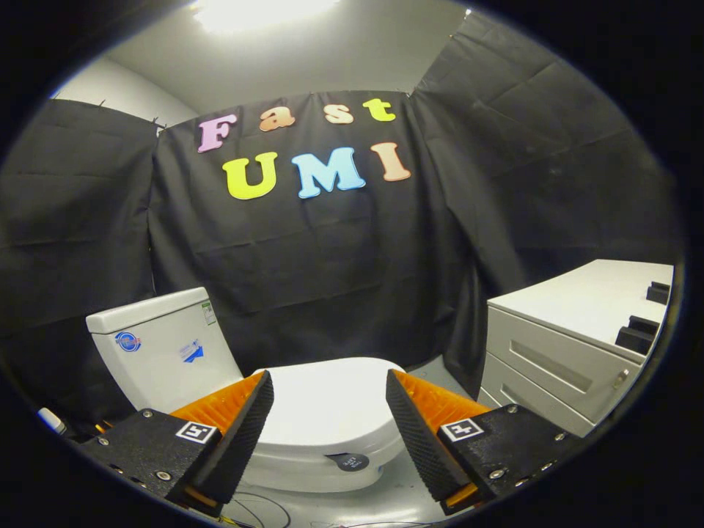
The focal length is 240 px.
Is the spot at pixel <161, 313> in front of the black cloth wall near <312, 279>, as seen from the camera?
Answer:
Yes.
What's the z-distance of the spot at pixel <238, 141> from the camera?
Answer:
113.8 cm.
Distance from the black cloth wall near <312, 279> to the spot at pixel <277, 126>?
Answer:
109.9 cm.
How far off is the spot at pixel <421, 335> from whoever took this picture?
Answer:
122.1 cm.
